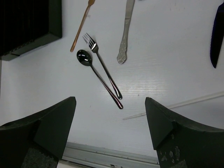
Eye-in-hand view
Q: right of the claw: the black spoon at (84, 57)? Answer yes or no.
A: No.
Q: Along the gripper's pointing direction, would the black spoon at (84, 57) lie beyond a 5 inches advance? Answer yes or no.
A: Yes.
